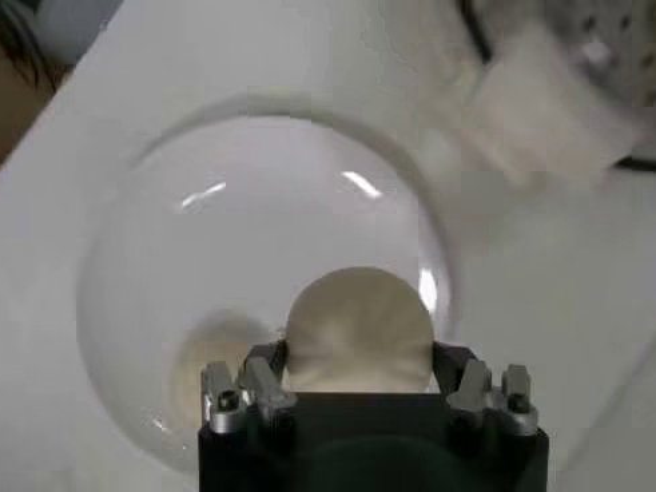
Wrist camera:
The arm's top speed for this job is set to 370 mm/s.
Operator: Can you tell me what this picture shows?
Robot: A black gripper holds a pale, rounded, bun-like item over a shiny white plate on a white surface, with a blurry perforated metal object in the upper right corner.
Operator: Pick the farther one: the point at [261, 296] or the point at [28, 56]. Use a full sentence.
Robot: When the point at [261, 296] and the point at [28, 56] are compared by camera distance, the farther is the point at [28, 56].
Operator: How far does the camera sit from the point at [457, 313]? Use a full sentence.
Robot: By my estimate, the point at [457, 313] is 42.6 cm from the camera.
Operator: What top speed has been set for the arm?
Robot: The arm's top speed is set to 370 mm/s.
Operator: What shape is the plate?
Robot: The plate is round.
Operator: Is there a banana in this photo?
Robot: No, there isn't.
Operator: Seen from the camera, which is farther off, the plate at [147, 268] or the bun at [358, 333]? Use a full sentence.
Robot: Between the plate at [147, 268] and the bun at [358, 333], the one lying at greater depth is the plate.
Operator: closer to camera: the point at [361, 191] or the point at [600, 44]? Use a full sentence.
Robot: Between the point at [361, 191] and the point at [600, 44], the lens is nearest to the point at [600, 44].
